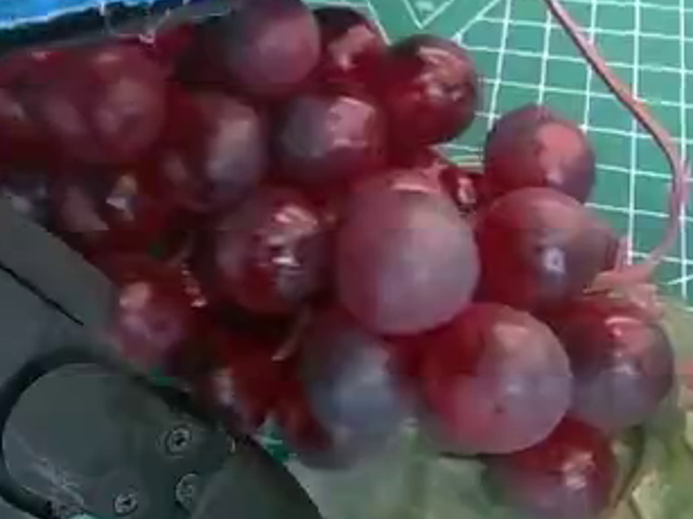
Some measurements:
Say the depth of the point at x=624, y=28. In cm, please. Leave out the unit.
20.0
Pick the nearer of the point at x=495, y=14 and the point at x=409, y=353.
point at x=409, y=353
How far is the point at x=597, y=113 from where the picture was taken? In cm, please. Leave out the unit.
18.6
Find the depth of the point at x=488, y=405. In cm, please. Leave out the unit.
10.8
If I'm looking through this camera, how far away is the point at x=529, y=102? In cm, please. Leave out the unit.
18.8
